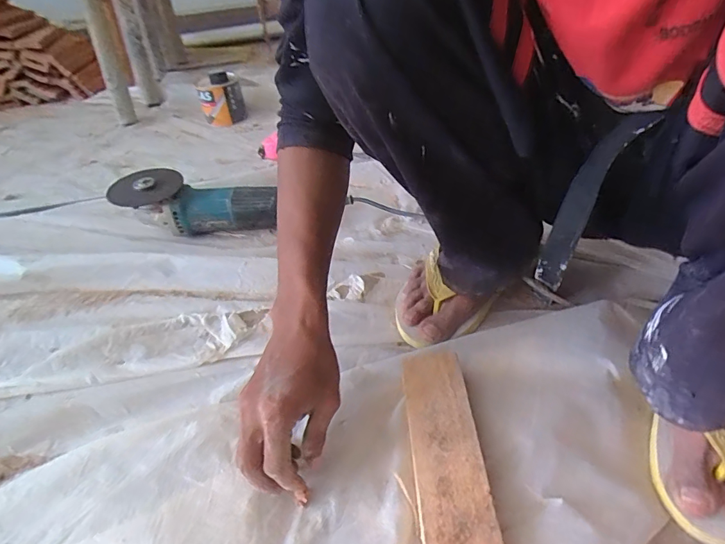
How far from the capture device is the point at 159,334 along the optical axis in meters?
0.508

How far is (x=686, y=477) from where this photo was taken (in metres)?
0.322

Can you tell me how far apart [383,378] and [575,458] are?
17.9 centimetres

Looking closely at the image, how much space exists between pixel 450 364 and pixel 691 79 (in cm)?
27.3

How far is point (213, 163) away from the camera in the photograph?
0.836 meters

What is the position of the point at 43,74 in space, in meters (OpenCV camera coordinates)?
(-0.920, -0.572, 1.242)

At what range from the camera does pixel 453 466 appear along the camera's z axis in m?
0.333

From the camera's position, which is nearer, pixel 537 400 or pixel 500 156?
pixel 500 156

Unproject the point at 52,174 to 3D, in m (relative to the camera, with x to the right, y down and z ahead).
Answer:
(-0.633, -0.200, 0.878)

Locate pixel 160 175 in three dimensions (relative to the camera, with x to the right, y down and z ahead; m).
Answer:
(-0.302, -0.144, 0.643)

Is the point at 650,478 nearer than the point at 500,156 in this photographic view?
No

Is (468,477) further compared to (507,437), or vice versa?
(507,437)

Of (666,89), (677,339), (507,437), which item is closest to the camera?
(666,89)

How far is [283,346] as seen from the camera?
0.341 metres

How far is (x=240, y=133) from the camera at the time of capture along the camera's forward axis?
94.1 centimetres

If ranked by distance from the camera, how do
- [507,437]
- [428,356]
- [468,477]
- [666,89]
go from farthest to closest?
1. [428,356]
2. [507,437]
3. [468,477]
4. [666,89]

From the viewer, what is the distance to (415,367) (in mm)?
408

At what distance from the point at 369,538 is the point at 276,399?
130mm

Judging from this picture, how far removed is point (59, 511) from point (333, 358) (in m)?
0.248

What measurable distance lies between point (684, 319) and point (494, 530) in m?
0.186

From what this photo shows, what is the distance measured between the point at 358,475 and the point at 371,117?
0.938ft

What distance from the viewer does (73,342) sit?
1.658 ft

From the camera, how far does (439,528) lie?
0.302 metres
